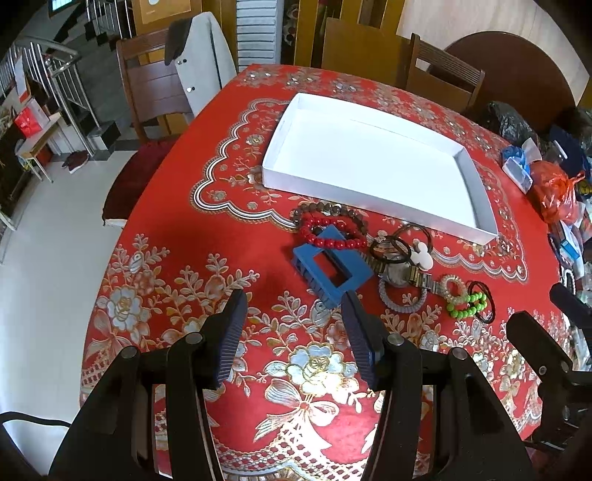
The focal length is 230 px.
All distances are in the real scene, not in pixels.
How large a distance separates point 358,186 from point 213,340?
0.253m

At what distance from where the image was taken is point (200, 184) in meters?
0.266

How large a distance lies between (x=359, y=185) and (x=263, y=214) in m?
0.127

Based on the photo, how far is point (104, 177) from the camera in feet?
4.064

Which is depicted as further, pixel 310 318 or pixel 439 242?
pixel 439 242

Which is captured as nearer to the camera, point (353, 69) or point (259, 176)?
point (259, 176)

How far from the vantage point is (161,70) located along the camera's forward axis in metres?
0.557

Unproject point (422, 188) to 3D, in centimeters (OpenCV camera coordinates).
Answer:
(18.9, -7.9, 29.0)

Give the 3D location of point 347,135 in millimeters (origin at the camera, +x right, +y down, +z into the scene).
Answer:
(87, -170, 329)

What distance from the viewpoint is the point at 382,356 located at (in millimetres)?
70

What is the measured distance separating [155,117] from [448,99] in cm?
125.7

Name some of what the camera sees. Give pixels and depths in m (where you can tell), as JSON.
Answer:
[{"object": "red bead bracelet", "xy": [329, 231]}, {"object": "blue clip", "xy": [331, 269], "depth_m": 0.225}, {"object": "brown bead bracelet", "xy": [335, 211]}]

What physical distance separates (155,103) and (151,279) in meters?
0.840

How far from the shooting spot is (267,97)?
38.1cm

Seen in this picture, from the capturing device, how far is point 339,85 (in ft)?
1.430

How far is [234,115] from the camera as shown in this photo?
0.343m

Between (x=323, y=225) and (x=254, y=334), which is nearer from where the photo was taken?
(x=254, y=334)

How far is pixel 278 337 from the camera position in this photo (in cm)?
19.2
